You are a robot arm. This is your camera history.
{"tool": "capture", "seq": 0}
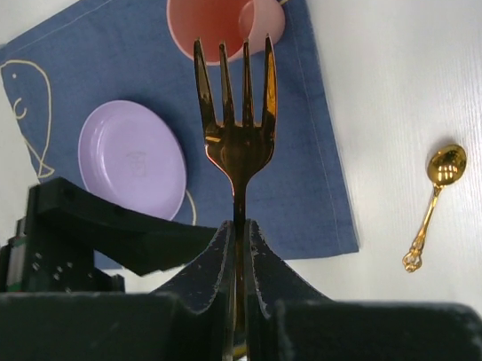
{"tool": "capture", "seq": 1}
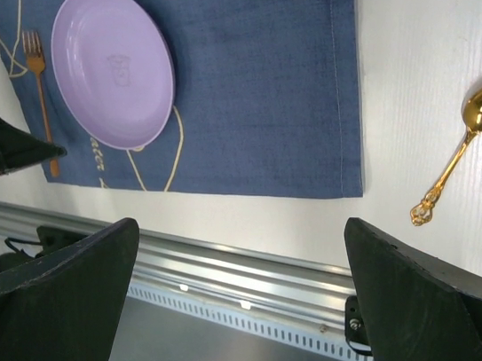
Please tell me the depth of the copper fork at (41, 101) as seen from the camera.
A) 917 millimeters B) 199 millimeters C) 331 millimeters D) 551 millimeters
D)
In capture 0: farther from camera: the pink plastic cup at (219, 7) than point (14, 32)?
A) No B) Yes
A)
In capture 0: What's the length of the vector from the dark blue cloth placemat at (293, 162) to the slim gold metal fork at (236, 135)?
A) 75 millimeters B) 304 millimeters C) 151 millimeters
B)
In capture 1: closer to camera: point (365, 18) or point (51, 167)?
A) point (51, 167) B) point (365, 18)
B)
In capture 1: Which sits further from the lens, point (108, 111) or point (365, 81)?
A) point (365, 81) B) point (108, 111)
B)
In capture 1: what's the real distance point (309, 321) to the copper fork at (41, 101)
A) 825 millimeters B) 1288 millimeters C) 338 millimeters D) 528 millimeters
D)
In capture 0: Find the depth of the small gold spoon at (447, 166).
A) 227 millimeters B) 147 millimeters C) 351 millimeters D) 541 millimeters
C)
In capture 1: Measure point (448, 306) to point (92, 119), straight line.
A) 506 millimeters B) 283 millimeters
A)
